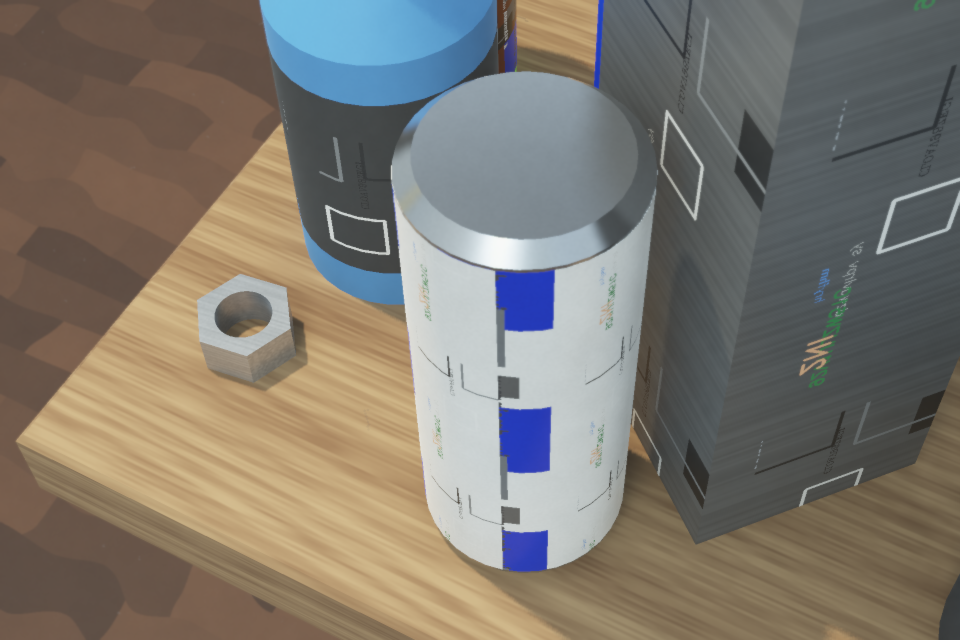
range delta point (0, 594) minus the nut at (239, 308) = 29.3 inches
camera range to point (571, 298) = 11.4 inches
the nut at (239, 308) to the can at (524, 309) dist = 6.4 inches
